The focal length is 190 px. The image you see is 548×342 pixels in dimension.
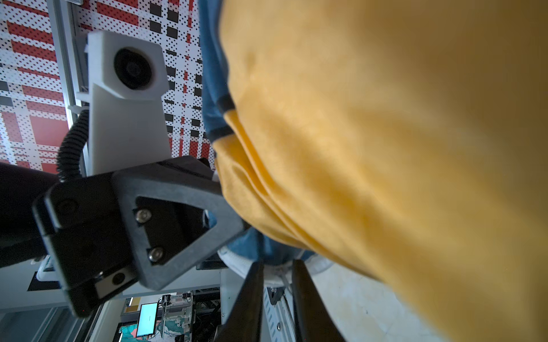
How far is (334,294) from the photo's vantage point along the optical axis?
0.208 metres

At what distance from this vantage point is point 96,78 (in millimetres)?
105

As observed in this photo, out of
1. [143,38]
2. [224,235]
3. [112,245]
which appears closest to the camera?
[224,235]

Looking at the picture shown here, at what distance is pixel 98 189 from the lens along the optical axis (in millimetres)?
101

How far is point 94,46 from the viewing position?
0.103m

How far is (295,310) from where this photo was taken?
80 millimetres

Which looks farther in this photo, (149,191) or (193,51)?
(193,51)

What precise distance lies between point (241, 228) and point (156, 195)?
0.047 m

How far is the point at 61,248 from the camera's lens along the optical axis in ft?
0.306

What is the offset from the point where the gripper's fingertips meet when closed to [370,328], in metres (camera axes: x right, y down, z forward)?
(0.083, 0.077, 0.069)

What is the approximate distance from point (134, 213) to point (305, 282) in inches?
3.65

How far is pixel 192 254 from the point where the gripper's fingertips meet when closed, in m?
0.043

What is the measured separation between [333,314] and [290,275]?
15.5cm

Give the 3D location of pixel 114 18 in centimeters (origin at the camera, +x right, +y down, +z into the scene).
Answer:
(-32.3, -28.5, 38.8)

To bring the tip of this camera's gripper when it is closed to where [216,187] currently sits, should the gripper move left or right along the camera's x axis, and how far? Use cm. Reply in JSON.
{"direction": "left", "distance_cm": 2.6}

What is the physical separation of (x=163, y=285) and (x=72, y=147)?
99 mm

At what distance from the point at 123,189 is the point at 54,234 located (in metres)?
0.034

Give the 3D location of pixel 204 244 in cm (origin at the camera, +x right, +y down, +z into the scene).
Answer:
(-3.3, 3.4, 9.3)

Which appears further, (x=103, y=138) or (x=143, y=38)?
(x=143, y=38)

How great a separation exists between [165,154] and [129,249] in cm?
6.2

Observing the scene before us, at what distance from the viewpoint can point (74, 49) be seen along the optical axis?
0.378m

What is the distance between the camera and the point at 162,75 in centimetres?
12.8

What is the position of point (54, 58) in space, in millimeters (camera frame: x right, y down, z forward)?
(-456, -215, 399)

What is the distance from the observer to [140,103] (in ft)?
0.402

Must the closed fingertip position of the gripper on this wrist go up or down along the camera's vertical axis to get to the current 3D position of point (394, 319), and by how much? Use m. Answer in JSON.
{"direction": "down", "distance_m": 0.057}

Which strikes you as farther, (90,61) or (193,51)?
(193,51)

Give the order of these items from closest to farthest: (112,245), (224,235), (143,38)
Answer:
(224,235) < (112,245) < (143,38)
